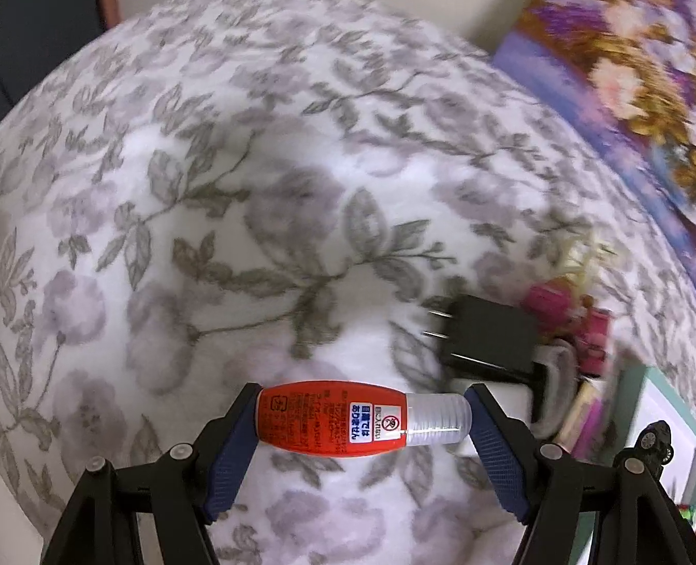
[request] When you look at this picture and think about how far things are from the camera, which would you say is nearer, the red bottle at 331,426 or the flowered blanket at 209,208?
[reply] red bottle
[request] Less than 12 centimeters between the lens and the surface at 228,93?
[reply] No.
[request] Between the surface at 264,226 and the flowered blanket at 209,208, what's the distance? [cm] Leave out the unit.
[reply] 4.0
[request] Judging from the image, how far is the red bottle at 331,426 from the surface at 321,153? [cm] Leave out the unit.
[reply] 17.8
[request] Depth estimate for the surface at 318,140, please. [cm] Leave out the unit.
[reply] 21.1
